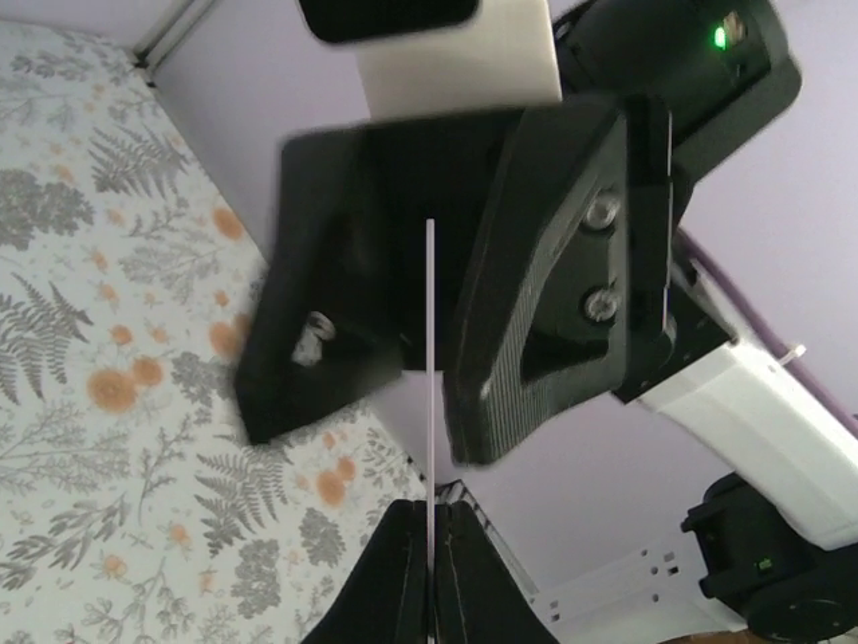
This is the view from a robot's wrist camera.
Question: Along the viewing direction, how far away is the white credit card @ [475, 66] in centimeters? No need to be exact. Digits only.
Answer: 14

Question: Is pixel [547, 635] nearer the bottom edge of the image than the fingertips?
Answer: yes

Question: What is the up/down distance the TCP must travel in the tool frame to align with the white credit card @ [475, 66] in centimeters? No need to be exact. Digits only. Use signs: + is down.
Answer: -7

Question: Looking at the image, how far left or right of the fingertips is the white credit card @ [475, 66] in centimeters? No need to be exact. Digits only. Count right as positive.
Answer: +1

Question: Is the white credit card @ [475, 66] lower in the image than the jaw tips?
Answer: no

